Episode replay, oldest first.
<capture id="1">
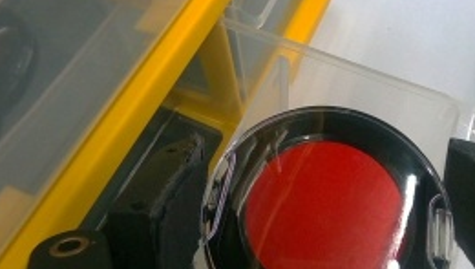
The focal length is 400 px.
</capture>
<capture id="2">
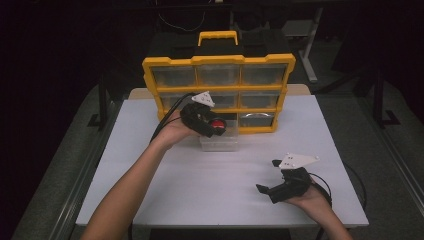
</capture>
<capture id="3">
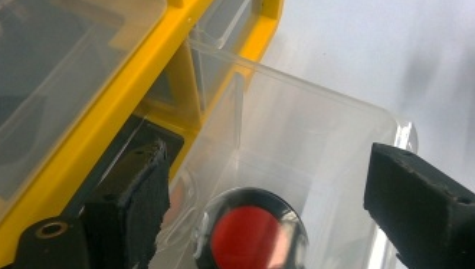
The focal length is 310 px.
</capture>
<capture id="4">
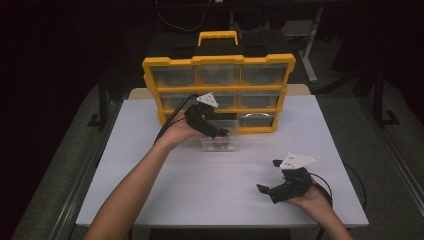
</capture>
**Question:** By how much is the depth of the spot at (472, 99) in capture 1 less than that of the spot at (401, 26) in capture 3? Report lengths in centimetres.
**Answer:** 5.2 cm

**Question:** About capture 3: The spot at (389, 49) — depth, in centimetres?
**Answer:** 28.8 cm

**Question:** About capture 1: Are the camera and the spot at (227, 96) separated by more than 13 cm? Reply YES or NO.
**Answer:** YES

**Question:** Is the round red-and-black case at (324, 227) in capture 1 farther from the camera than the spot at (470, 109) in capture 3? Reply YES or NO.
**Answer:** NO

